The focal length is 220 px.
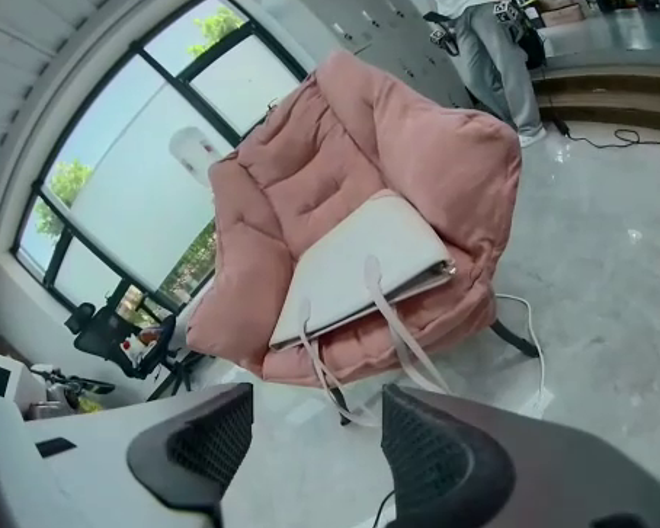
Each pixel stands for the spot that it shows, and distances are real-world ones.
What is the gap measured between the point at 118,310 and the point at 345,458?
2.766m

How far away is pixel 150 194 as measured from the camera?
168.0cm

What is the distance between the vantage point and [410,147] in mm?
327

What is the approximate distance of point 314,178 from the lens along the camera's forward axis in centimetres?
68.6

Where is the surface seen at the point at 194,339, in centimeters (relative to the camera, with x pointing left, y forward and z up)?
(26.9, 37.5, -14.9)

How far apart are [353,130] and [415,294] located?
50.9cm

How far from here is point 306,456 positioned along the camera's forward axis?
675 mm

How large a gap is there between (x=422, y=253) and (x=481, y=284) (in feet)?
0.304

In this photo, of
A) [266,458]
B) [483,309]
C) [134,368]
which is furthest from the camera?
[134,368]

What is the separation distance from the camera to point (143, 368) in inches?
49.03

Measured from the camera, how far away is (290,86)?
179.5 centimetres

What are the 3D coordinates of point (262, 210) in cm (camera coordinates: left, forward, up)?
(22.3, 70.6, 18.2)

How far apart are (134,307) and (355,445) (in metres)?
2.623

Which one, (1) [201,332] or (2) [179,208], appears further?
(2) [179,208]

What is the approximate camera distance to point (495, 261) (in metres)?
0.247

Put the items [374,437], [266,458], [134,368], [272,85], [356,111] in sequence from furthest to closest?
[272,85], [134,368], [266,458], [374,437], [356,111]

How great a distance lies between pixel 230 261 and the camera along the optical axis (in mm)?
552

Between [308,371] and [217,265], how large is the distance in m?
0.404

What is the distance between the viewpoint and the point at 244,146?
734mm

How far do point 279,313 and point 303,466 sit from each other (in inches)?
26.48

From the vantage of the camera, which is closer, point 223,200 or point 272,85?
point 223,200

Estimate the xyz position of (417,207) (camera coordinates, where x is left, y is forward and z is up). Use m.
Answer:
(-0.141, 0.341, 0.091)

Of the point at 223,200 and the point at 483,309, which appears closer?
the point at 483,309
